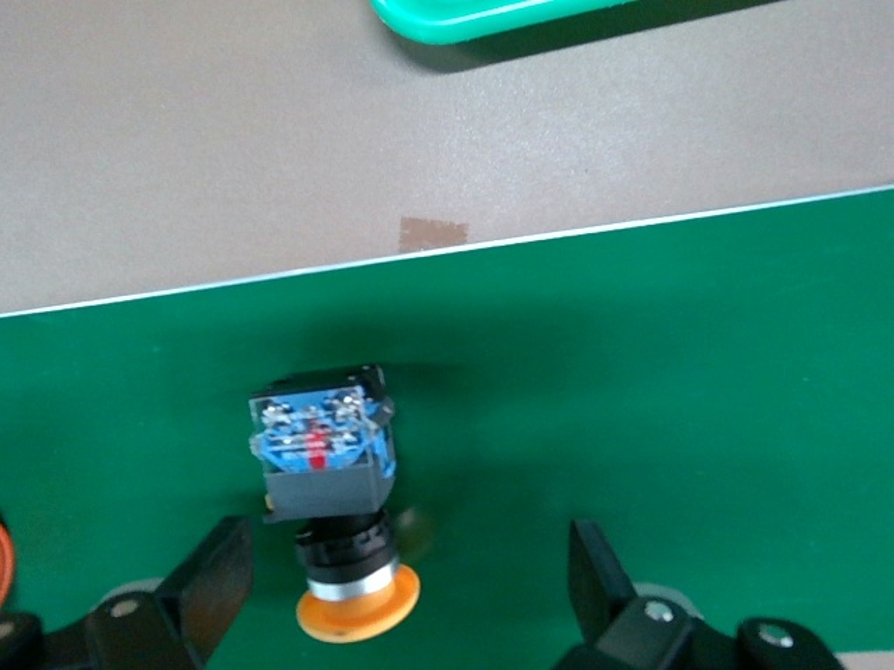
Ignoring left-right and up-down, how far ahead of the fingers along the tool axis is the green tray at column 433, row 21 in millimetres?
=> 52 millimetres more.
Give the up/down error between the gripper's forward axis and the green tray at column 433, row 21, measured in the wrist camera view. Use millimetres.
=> Offset is 170 millimetres up.
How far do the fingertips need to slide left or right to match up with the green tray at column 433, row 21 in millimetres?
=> About 5 millimetres right.
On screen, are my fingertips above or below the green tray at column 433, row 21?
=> The fingertips appear below the green tray at column 433, row 21 in the image.
